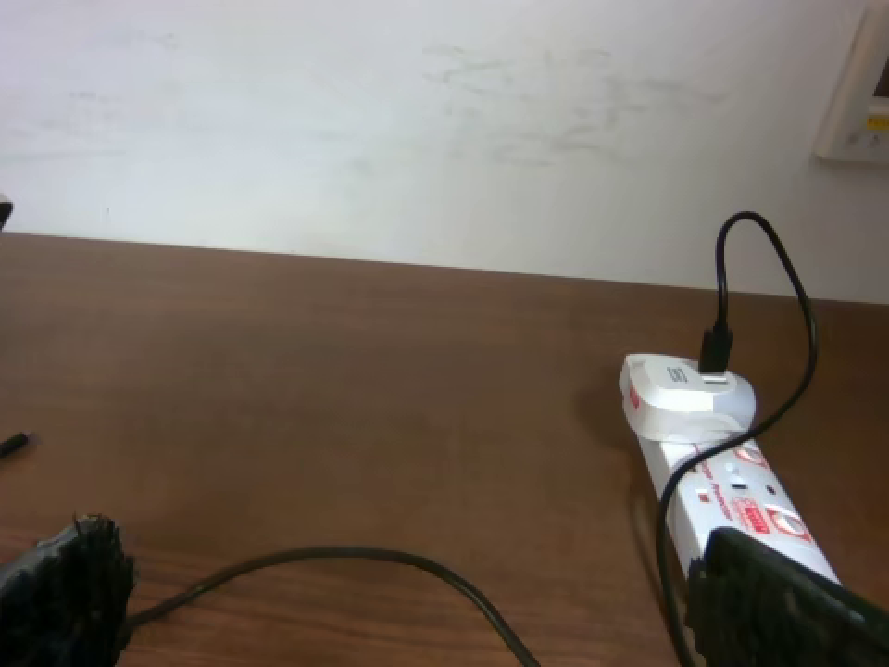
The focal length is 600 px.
### Is the socket near <738, 491> positioned to the left or right of the gripper in this frame? Tell me briefly.
The socket near <738, 491> is positioned to the gripper's right.

### how far forward along the gripper's axis is the socket near <738, 491> relative to the finger tips
Answer in a sentence.
For the fingertips to be even with the socket near <738, 491>, the arm must advance 18.5 cm.

